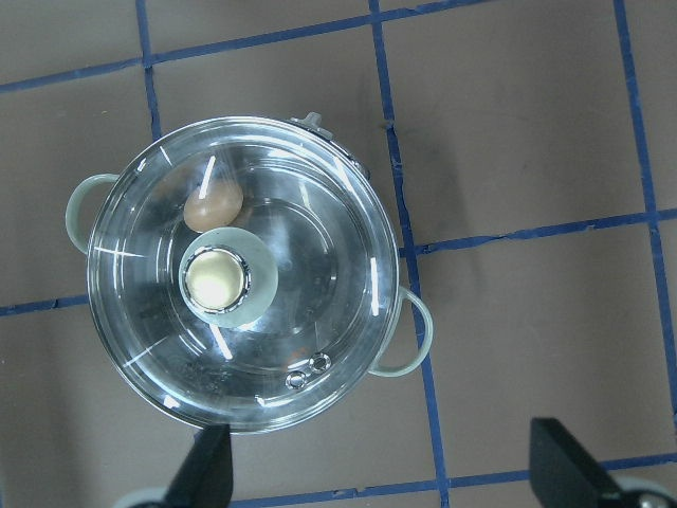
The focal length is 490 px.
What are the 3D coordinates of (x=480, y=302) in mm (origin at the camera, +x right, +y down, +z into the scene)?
(135, 51, 485)

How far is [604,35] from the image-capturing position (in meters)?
0.472

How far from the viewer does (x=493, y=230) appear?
0.483 metres

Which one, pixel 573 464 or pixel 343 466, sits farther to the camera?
pixel 343 466

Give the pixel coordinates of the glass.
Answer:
(212, 206)

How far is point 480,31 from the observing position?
0.481 m

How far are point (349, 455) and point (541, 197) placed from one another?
32.1cm

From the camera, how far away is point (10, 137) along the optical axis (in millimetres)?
524

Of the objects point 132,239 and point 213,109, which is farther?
point 213,109

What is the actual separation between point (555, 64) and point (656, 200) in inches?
6.45

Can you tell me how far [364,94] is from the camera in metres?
0.492

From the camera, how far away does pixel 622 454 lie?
1.557ft

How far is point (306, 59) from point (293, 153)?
0.171 meters

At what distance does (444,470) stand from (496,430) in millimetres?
66

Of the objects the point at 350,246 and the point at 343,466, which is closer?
the point at 350,246

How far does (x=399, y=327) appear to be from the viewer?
1.613ft

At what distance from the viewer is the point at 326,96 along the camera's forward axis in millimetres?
495

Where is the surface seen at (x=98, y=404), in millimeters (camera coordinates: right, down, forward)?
(-262, 164, 519)
